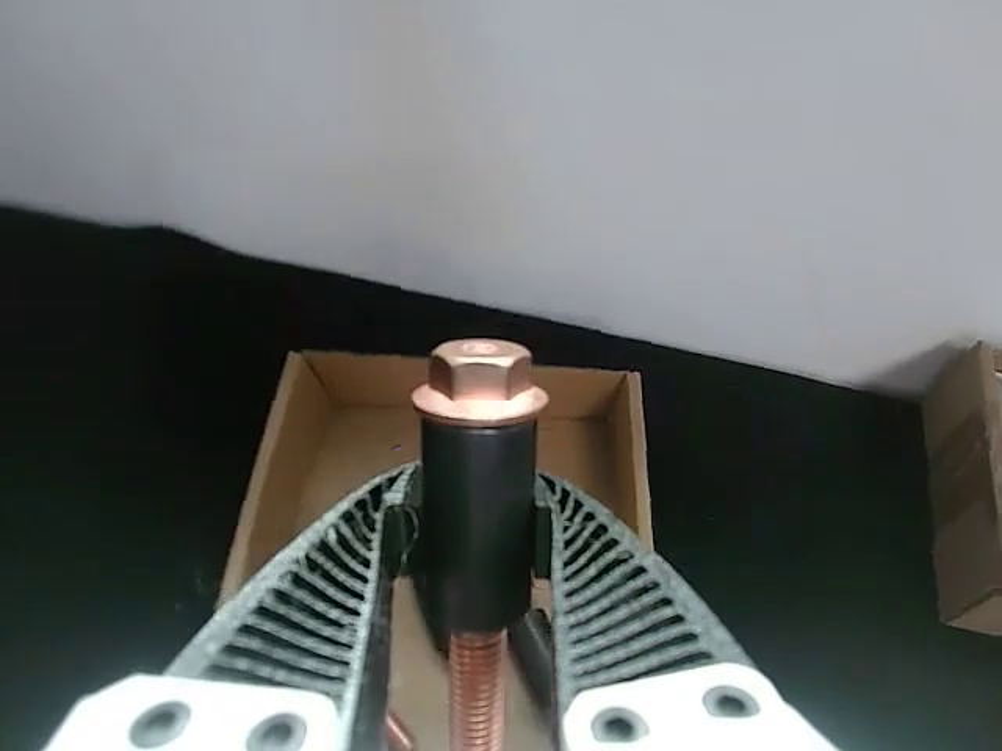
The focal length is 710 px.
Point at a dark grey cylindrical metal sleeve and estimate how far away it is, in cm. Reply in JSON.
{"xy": [478, 470], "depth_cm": 11.9}
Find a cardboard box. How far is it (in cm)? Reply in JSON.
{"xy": [962, 407], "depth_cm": 32.2}
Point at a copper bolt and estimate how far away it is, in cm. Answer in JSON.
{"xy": [475, 653], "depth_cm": 13.0}
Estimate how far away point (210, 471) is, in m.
0.342
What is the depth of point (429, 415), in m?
0.121
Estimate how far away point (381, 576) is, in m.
0.104
